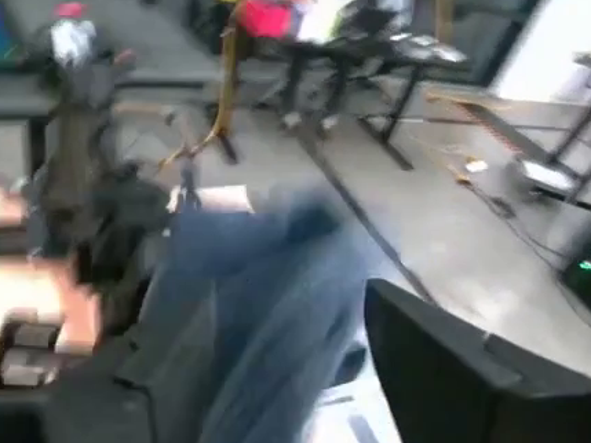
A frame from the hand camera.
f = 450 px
Point (364, 87) appears at a camera distance of 4.32 meters.
From where the picture was taken, point (408, 440) is about 0.09 meters away.
Going straight from point (408, 440) to point (462, 63) covers 3.41 meters.
